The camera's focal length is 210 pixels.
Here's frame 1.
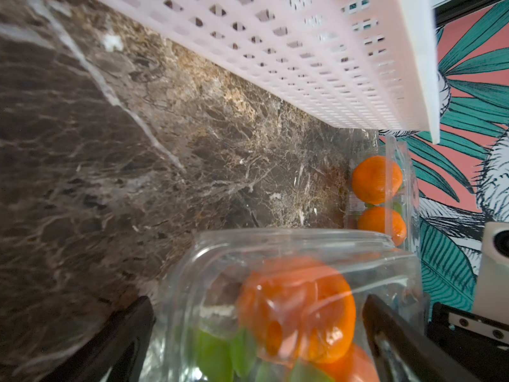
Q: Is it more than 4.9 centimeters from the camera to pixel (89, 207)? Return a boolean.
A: True
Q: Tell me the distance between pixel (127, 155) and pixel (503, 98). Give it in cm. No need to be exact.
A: 66 centimeters
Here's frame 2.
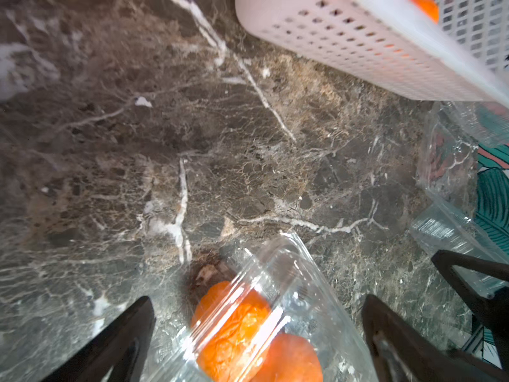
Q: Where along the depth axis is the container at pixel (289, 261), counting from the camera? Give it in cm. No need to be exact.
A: 21 centimeters
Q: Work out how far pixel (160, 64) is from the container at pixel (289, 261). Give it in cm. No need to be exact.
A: 18 centimeters
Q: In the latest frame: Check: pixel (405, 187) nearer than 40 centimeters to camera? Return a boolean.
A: True
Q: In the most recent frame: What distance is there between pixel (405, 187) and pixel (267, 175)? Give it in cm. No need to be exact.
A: 24 centimeters
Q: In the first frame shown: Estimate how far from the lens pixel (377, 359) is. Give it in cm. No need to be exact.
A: 9 centimeters
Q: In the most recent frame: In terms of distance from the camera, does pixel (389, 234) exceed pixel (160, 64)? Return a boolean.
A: True
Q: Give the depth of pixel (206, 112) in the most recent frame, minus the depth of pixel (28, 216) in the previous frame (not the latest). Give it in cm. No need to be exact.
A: 8 centimeters
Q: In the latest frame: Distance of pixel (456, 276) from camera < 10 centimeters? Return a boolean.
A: False
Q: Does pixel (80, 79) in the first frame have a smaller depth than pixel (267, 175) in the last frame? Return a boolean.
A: True
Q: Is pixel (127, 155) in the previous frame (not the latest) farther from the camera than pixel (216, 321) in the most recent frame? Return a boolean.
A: False
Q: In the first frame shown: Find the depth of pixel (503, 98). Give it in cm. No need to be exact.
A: 42 centimeters
